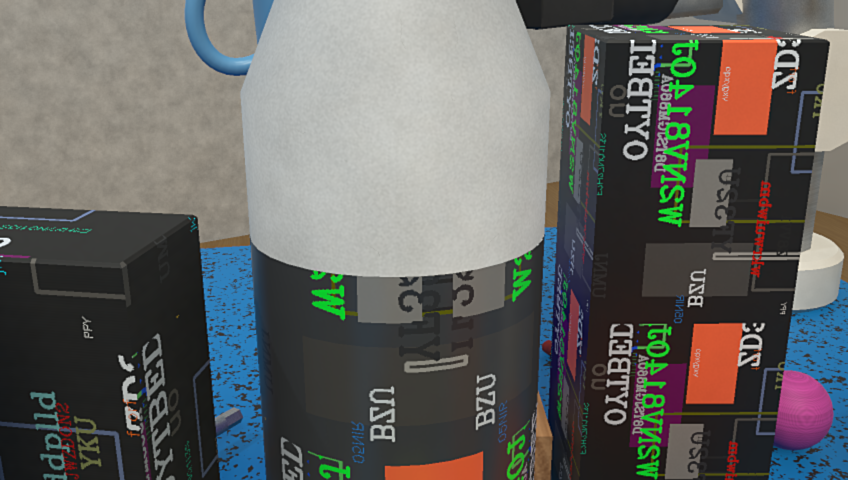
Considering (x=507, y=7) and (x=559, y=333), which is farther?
(x=559, y=333)

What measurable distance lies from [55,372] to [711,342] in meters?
0.206

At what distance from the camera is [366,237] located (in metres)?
0.185

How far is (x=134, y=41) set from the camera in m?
3.052

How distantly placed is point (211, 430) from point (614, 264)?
13.7cm

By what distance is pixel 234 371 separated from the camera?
47.5 centimetres

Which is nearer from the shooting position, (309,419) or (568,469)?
(309,419)

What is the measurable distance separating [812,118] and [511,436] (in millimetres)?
142

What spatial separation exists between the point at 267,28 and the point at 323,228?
49 millimetres

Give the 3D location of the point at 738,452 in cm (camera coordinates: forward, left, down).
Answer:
(30.2, -11.2, 7.5)

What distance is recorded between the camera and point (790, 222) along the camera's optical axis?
0.276 metres

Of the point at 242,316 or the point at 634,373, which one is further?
the point at 242,316

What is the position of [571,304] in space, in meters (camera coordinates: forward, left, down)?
(0.318, -0.055, 0.024)

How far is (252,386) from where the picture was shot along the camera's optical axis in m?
0.458

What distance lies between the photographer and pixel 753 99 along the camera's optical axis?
0.866ft

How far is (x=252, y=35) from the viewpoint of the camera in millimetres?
3280

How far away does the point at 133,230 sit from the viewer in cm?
19.8
